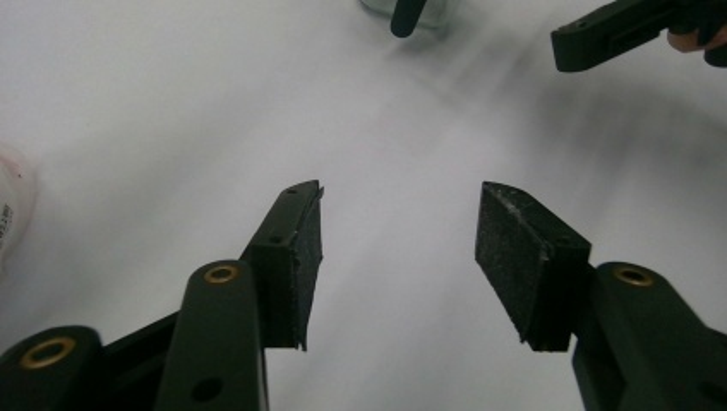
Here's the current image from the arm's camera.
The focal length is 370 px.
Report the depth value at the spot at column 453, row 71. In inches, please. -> About 10.2 inches
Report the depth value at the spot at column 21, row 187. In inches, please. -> About 6.2 inches
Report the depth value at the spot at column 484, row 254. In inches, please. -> About 4.0 inches
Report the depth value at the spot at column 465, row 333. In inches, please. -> About 7.3 inches
